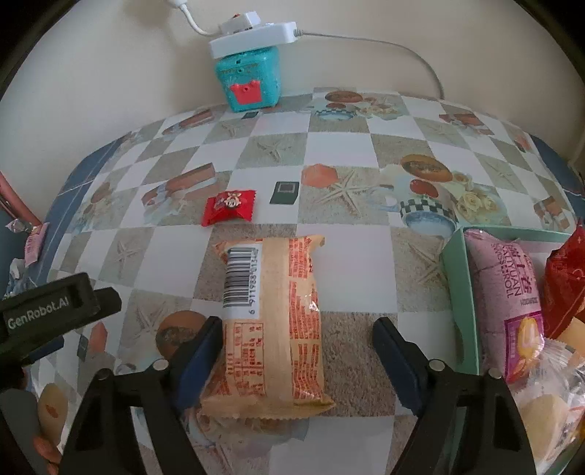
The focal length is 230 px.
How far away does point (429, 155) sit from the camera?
179 millimetres

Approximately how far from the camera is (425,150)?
7.22 inches

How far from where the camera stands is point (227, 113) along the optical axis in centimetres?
27.0

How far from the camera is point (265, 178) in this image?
0.182 meters

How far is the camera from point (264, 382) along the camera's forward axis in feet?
0.270

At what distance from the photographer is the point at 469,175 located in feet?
0.534

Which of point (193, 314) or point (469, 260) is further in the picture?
point (193, 314)

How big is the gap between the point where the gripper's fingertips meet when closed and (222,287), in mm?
54

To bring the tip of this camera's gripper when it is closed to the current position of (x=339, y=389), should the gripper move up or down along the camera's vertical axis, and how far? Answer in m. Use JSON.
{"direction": "down", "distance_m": 0.034}

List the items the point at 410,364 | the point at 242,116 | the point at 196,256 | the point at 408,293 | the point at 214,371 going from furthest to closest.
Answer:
the point at 242,116
the point at 196,256
the point at 408,293
the point at 214,371
the point at 410,364

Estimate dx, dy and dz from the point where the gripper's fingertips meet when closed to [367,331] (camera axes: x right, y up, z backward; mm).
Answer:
(39, -5, 12)

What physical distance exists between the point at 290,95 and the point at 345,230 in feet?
0.848

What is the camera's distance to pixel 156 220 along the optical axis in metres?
0.180

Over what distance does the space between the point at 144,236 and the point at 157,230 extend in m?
0.016

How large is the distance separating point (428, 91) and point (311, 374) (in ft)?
1.368

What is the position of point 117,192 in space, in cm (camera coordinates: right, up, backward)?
(-24.1, 8.9, -22.3)

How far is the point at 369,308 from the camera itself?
12.3 centimetres

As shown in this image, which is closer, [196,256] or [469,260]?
[469,260]

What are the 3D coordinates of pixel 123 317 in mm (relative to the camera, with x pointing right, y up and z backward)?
(-140, -48, -138)

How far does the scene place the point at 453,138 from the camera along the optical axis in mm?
193

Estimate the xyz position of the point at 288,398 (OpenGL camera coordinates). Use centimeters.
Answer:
(-0.3, -6.1, -8.3)

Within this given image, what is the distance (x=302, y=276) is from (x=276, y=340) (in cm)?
3.3

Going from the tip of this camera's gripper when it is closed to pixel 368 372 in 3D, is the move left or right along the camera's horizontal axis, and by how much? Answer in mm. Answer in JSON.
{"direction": "right", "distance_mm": 38}

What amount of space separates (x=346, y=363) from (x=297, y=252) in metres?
0.065

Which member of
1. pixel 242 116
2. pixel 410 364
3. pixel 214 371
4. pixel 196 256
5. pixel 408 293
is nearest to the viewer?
pixel 410 364

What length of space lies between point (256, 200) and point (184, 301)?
0.308ft

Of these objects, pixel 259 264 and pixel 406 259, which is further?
pixel 406 259
